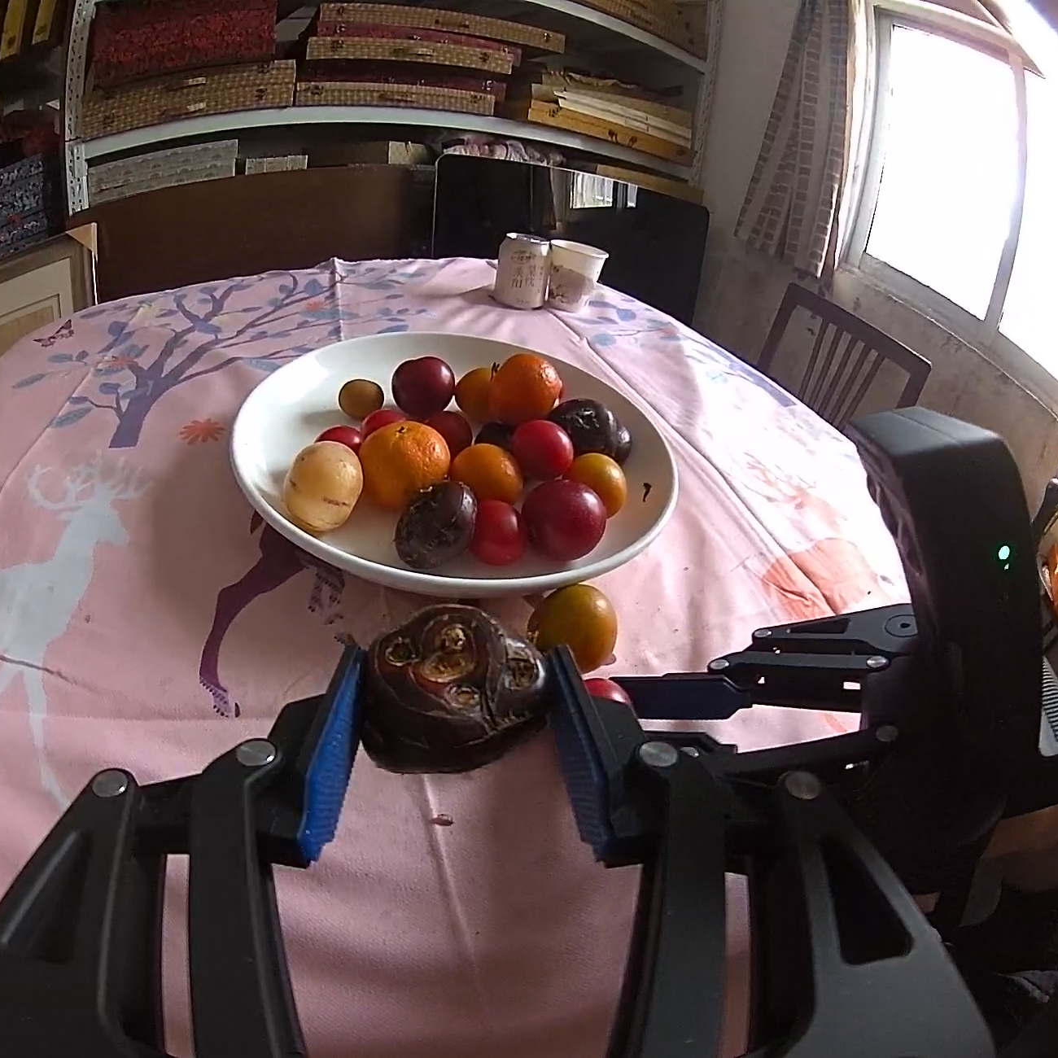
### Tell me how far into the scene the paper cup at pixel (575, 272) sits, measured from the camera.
~54 cm.

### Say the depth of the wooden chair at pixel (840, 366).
~74 cm.

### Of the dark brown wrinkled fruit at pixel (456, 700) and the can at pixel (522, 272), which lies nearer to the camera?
The dark brown wrinkled fruit.

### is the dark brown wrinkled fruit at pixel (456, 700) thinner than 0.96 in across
No.

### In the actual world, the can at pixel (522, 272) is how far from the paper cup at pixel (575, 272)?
~7 cm.

